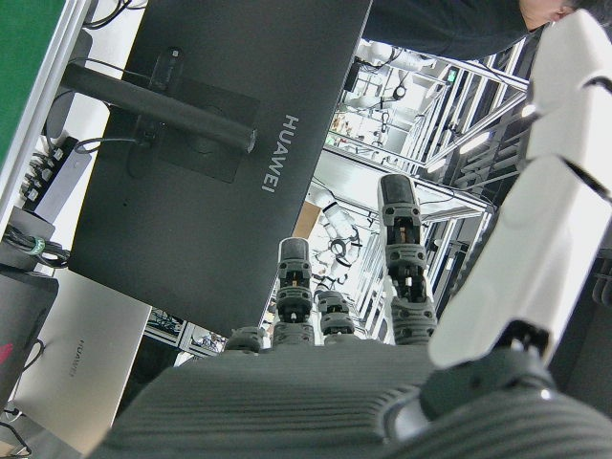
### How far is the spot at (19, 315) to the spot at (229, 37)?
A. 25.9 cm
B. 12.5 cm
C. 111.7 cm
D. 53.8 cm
D.

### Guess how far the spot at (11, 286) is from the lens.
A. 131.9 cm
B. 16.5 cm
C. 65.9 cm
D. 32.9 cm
C.

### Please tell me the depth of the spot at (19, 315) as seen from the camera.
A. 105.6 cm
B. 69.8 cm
B.

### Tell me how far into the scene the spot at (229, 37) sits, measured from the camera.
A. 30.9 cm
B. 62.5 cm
B.

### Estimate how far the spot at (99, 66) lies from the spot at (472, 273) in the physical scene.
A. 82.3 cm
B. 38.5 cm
A.

